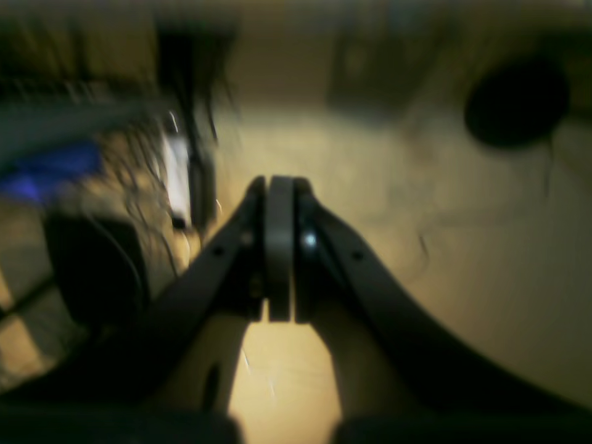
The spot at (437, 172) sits forty-six centimetres from the camera.
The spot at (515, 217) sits forty-eight centimetres from the camera.
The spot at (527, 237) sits forty-nine centimetres from the camera.
